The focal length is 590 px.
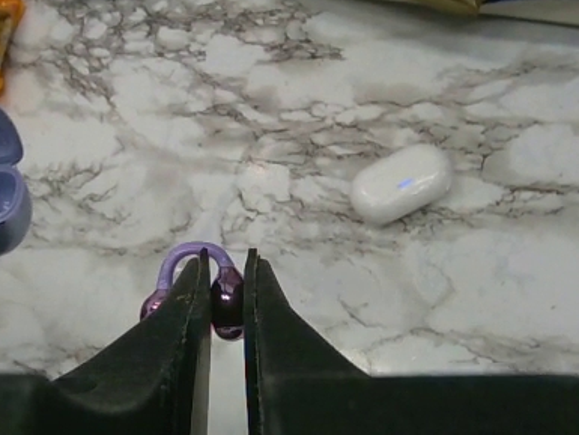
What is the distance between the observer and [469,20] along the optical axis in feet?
1.446

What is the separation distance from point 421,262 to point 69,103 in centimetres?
34.5

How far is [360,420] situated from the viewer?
1.30 inches

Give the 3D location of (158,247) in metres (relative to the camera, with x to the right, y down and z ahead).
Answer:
(-0.096, 0.022, 0.429)

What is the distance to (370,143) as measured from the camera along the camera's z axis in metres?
0.418

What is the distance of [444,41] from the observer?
17.29 inches

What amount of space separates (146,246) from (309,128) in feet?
0.486

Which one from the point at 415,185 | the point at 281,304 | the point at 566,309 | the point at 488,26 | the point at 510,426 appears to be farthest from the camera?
the point at 488,26

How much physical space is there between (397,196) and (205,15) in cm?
26.8

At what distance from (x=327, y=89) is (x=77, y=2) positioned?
307mm

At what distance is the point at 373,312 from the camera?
1.201 feet

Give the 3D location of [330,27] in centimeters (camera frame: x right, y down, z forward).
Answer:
(3.3, -15.4, 47.6)

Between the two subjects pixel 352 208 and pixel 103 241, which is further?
pixel 103 241

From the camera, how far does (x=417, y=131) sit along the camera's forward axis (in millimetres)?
412

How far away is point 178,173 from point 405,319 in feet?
0.672

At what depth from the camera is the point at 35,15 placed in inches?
23.47

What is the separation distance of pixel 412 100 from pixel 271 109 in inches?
4.20

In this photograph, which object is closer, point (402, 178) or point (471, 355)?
point (471, 355)

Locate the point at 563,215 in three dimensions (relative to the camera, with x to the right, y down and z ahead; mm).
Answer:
(163, -1, 361)

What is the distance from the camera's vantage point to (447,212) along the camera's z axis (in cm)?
38.1

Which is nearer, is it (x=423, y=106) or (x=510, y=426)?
(x=510, y=426)

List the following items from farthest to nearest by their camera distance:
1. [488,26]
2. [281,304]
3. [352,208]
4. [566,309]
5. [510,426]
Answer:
[488,26], [352,208], [566,309], [281,304], [510,426]

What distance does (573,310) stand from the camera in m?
0.336
